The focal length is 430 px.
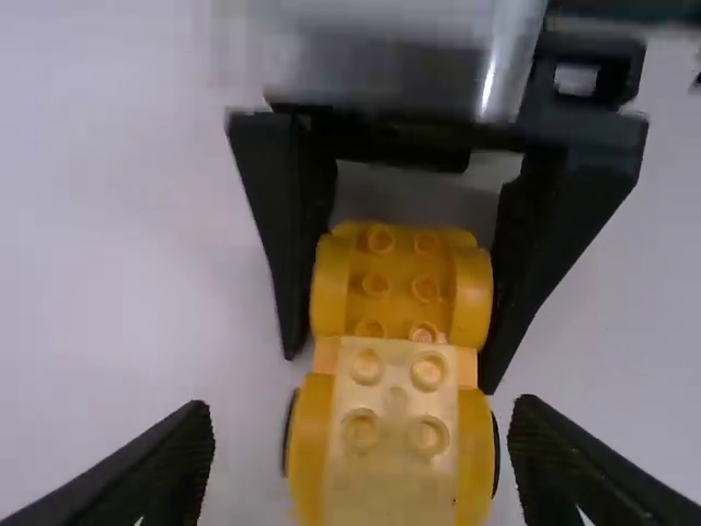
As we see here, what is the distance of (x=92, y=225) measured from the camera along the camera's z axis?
17.5cm

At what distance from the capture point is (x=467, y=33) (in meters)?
0.048

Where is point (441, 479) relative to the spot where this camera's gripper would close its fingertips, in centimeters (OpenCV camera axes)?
(2.0, 1.9, 1.2)

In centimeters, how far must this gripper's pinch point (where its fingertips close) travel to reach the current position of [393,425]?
1.7

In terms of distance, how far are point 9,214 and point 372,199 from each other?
0.153 m

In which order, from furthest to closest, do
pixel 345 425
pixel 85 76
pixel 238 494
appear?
1. pixel 85 76
2. pixel 238 494
3. pixel 345 425

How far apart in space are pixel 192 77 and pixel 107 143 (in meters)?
0.050

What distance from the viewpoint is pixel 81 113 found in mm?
197

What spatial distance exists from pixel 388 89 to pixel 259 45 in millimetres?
17

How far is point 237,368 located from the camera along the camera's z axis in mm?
154

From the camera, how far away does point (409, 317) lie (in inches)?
5.45

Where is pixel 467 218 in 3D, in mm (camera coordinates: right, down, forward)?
(44, -20, 175)

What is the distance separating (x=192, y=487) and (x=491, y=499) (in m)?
0.086

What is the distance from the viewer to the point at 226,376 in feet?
0.502

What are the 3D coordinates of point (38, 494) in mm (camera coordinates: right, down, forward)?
(-105, 75, 139)

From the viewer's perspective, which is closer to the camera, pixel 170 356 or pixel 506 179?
pixel 170 356

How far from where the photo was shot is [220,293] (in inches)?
6.47

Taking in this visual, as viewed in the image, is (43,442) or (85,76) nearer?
(43,442)

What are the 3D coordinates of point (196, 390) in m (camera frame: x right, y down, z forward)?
(-0.058, 0.044, 0.151)

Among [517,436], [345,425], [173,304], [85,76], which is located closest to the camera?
[517,436]

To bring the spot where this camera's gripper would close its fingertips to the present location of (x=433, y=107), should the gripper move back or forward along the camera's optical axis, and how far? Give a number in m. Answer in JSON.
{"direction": "back", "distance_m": 0.042}

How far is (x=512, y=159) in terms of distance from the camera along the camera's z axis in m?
0.184

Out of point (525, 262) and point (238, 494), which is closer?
point (525, 262)

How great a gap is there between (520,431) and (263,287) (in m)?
0.114

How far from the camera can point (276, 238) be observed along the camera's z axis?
0.410 ft

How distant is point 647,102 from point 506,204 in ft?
0.337

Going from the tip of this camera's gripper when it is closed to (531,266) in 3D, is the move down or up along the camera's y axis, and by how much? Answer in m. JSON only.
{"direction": "up", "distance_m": 0.035}
